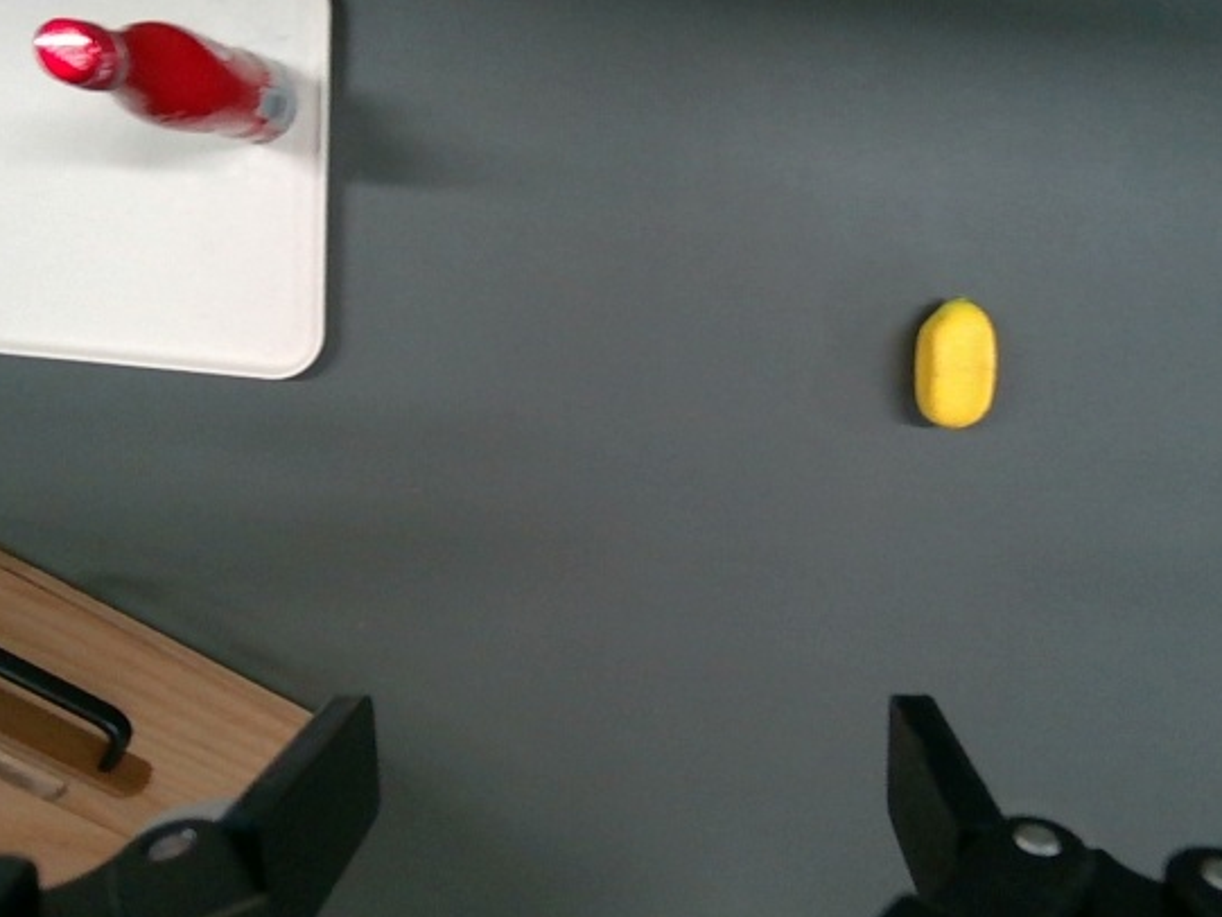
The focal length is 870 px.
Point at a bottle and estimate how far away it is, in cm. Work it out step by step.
Location: (172, 75)
Endpoints: (149, 118), (180, 31)
Apparent span = √((180 - 149)² + (118 - 31)²) = 92 px
True span ≈ 4.5 cm
Distance = focal length × true span / apparent span = 870 × 4.5 / 92 = 42.6 cm
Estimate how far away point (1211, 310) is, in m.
0.61
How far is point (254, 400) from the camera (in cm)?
59.1
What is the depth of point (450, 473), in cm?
61.1
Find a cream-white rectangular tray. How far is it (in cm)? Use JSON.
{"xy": [111, 238], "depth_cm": 56.0}
